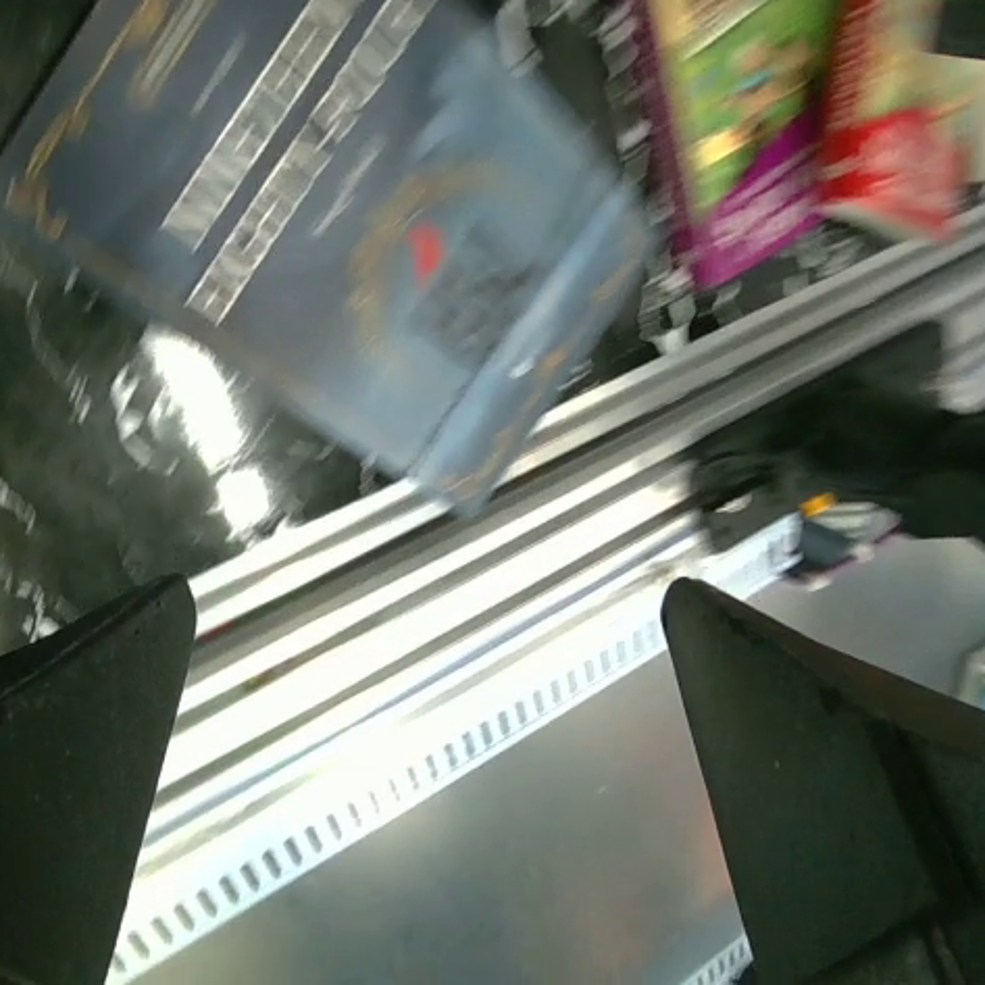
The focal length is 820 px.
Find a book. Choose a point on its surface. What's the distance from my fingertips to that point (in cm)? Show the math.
Where the fingertips would meet: at (434, 598), depth ~ 14.9 cm
Book: at (309, 173), depth ~ 26.5 cm
Forward = object depth - fingertip depth = 26.5 - 14.9 = 11.6 cm
Right of the fingertips ~ -4.2 cm
Down from the fingertips ~ -12.4 cm
Distance = sqrt(forward**2 + right**2 + down**2) = sqrt(11.6**2 + (-4.2)**2 + (-12.4)**2) = 17.5 cm
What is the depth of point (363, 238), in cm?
28.1
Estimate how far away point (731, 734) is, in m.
0.119
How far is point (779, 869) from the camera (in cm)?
10.2
